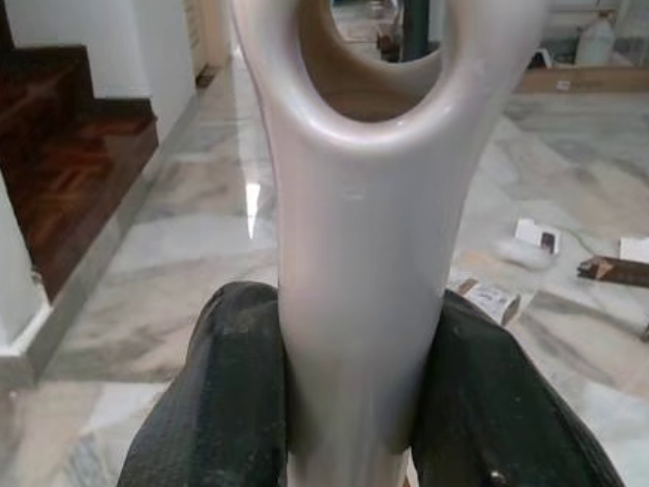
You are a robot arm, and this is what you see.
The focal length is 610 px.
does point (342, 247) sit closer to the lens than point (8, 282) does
Yes
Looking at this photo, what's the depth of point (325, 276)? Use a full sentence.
Measured from the camera, point (325, 276) is 6.9 cm away.
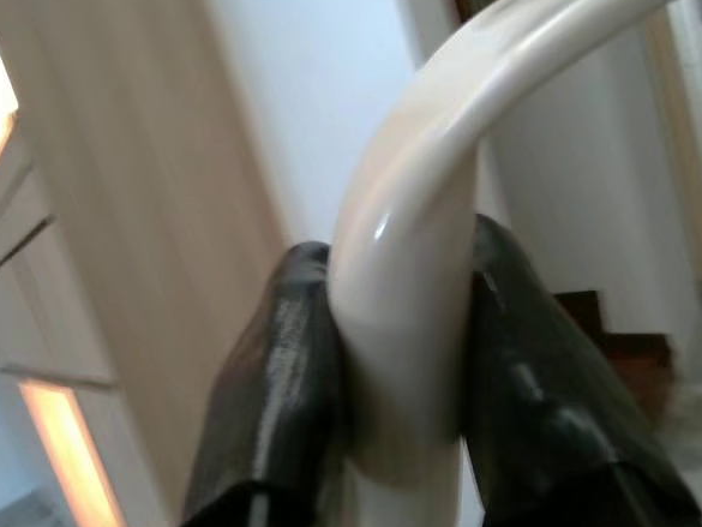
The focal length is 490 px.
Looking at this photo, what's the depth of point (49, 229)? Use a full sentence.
Measured from the camera, point (49, 229) is 79.6 cm away.
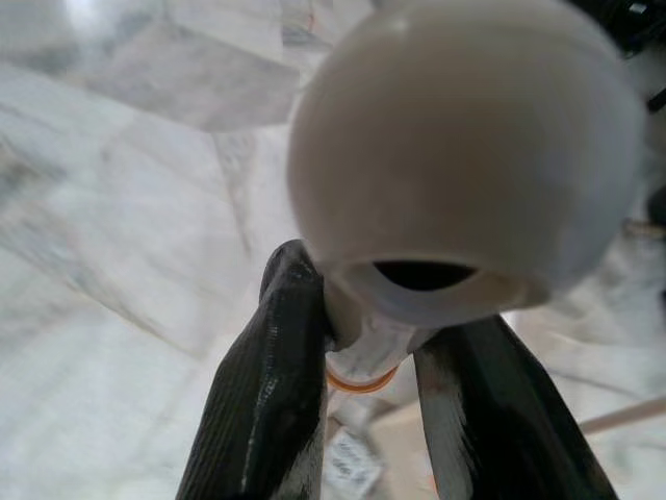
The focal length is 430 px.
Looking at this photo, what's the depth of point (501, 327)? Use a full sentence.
Measured from the camera, point (501, 327) is 7.7 cm away.
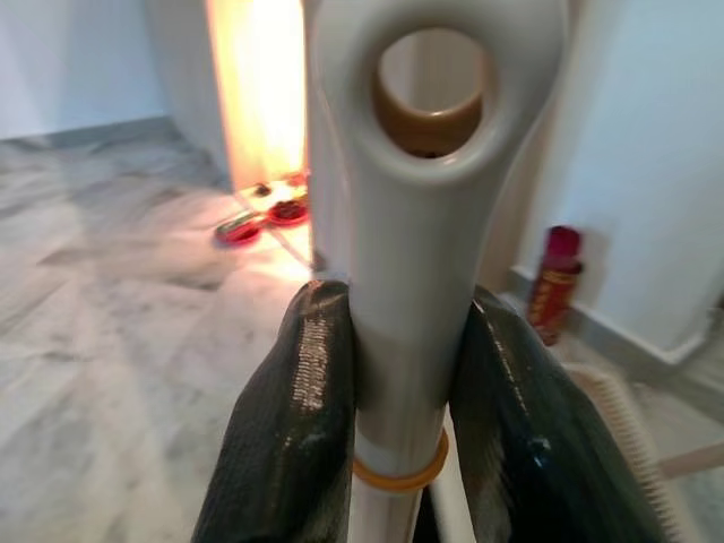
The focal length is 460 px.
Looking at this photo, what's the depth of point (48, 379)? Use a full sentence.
Measured from the camera, point (48, 379) is 100.8 cm away.
